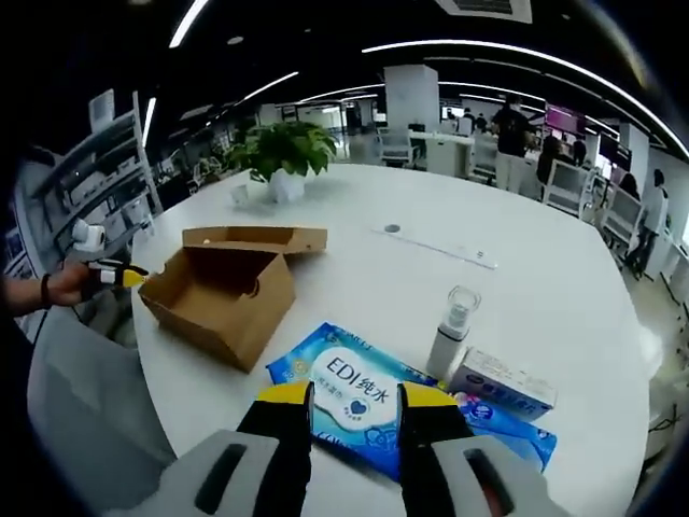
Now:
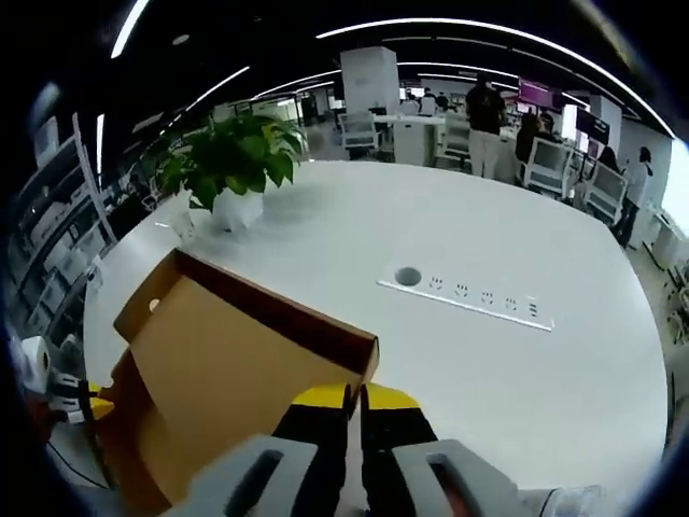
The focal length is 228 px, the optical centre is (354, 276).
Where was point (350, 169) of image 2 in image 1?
[379, 171]
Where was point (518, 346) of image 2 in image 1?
[460, 271]
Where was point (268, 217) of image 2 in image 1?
[308, 196]
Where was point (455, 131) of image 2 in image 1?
[484, 152]
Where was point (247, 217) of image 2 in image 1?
[291, 194]
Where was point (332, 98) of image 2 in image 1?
[375, 111]
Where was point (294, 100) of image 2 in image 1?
[339, 109]
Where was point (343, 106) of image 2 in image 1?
[385, 119]
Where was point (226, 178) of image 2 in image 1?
[282, 161]
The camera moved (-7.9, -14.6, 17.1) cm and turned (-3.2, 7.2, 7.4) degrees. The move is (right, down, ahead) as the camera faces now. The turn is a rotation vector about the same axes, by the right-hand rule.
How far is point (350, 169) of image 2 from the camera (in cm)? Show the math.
In image 1: (379, 171)
Lens distortion: too large to triangulate
Depth: about 80.0 cm
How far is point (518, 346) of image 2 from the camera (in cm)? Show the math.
In image 1: (460, 271)
Lens distortion: too large to triangulate
Depth: about 23.7 cm
